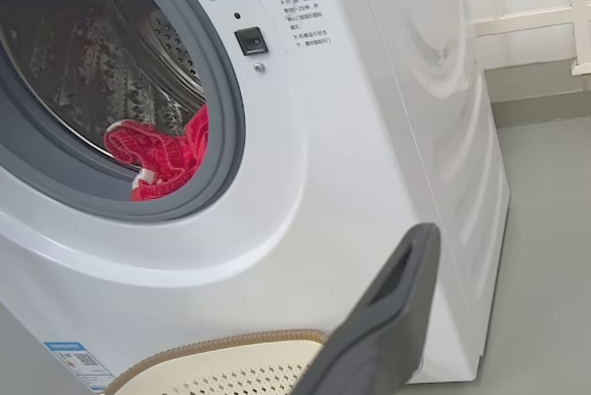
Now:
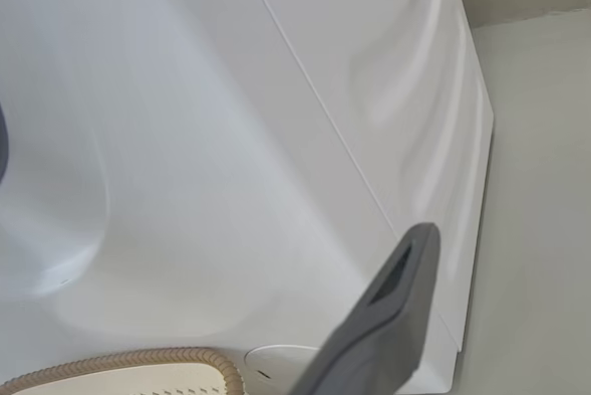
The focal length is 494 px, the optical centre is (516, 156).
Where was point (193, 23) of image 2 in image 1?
[379, 115]
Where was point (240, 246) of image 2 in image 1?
[362, 246]
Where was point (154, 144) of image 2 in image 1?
[335, 177]
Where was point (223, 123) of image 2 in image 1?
[379, 166]
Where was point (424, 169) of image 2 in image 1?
[466, 218]
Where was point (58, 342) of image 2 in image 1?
[199, 329]
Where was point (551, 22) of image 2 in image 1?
[558, 126]
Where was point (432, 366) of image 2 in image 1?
[465, 355]
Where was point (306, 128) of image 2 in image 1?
[414, 175]
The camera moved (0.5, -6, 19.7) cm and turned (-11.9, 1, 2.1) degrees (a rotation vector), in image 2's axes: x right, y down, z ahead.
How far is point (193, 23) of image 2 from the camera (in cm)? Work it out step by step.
Match in image 1: (379, 115)
Lens distortion: small
With the camera's turn undone = (379, 115) rotated by (11.9, -1, -2.1) degrees = (361, 13)
Disparity in x = 361 - 193 = 168 px
Pixels from centre = 361 - 516 = -155 px
Depth = (focal length × move right - pixels from centre × move ahead) / disparity = (494 × 0.5 - (-155) × 19.7) / 168 = (247 - (-3053.5)) / 168 = 3300.5 / 168 = 19.6 cm
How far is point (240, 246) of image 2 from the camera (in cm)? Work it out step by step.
Match in image 1: (362, 246)
Lens distortion: small
With the camera's turn undone = (362, 246) rotated by (11.9, -1, -2.1) degrees = (357, 148)
Disparity in x = 357 - 240 = 117 px
Pixels from centre = 357 - 516 = -159 px
Depth = (focal length × move right - pixels from centre × move ahead) / disparity = (494 × 0.5 - (-159) × 19.7) / 117 = (247 - (-3132.3)) / 117 = 3379.3 / 117 = 28.9 cm
